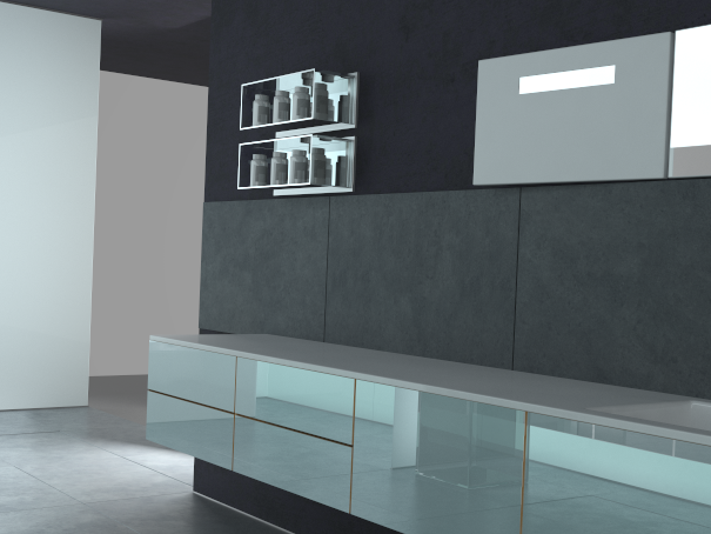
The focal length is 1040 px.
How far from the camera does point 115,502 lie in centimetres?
633

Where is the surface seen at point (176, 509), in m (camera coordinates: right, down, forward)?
(-1.06, 1.45, 6.21)

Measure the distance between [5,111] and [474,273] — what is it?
655 cm

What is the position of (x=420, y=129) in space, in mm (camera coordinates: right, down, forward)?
(309, -651, 4968)

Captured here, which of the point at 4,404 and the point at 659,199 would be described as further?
the point at 4,404

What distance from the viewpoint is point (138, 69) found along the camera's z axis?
42.7 feet

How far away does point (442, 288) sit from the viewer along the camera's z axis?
477 centimetres

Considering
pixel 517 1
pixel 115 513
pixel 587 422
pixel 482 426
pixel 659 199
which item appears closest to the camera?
pixel 587 422

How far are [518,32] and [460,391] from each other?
67.3 inches

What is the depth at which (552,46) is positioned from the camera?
4.29m

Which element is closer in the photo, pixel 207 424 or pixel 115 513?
pixel 207 424

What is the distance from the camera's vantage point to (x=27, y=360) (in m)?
9.94

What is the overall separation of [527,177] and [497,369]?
819 mm

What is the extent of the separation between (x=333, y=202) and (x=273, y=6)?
4.46ft

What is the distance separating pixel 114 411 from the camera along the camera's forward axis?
10.2 meters

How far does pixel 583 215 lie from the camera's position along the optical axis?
409 cm

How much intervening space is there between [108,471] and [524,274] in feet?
13.2

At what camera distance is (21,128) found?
986 cm

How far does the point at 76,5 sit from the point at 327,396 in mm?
6761

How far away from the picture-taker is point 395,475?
3840 millimetres

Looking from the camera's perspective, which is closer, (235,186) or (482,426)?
(482,426)

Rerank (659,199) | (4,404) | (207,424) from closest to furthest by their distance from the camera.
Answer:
(659,199) < (207,424) < (4,404)

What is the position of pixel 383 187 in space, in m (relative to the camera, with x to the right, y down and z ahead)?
(0.14, -0.39, 5.18)
